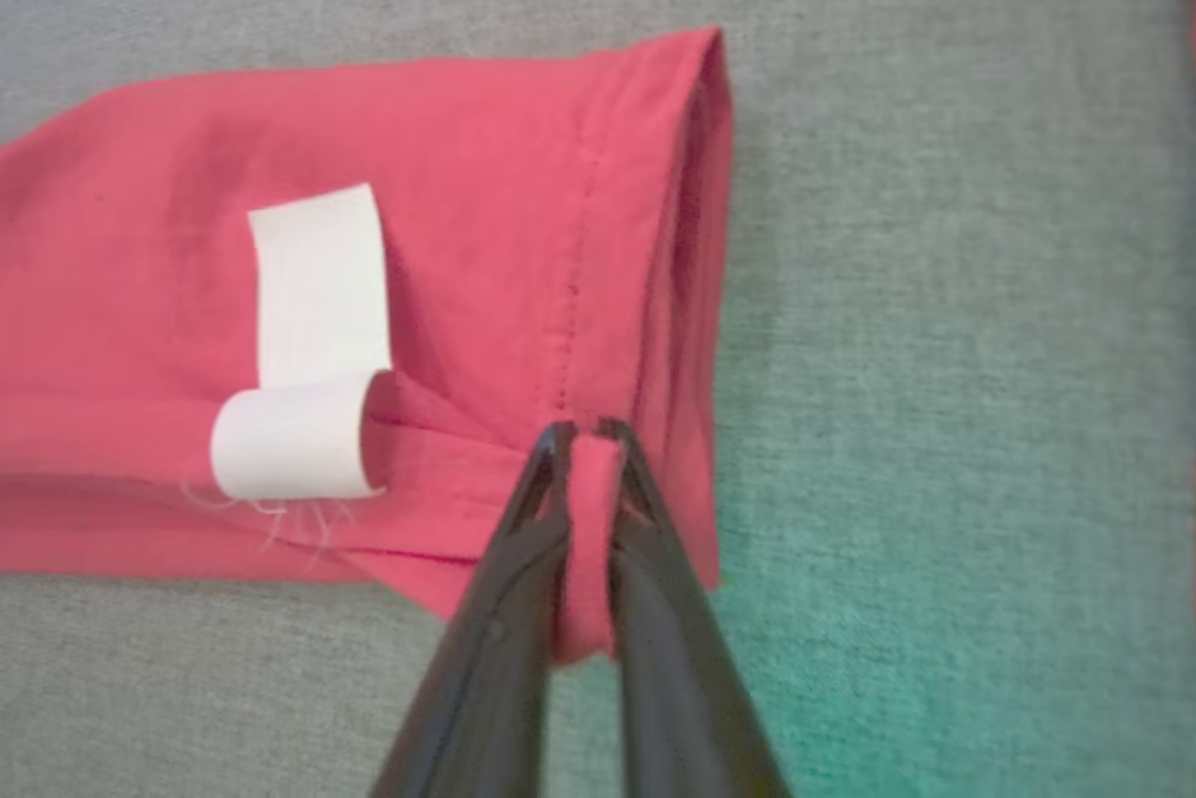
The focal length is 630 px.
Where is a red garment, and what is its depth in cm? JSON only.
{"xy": [9, 284], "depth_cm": 14.6}
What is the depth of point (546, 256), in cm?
10.7
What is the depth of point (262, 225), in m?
0.123
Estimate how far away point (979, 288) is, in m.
0.107
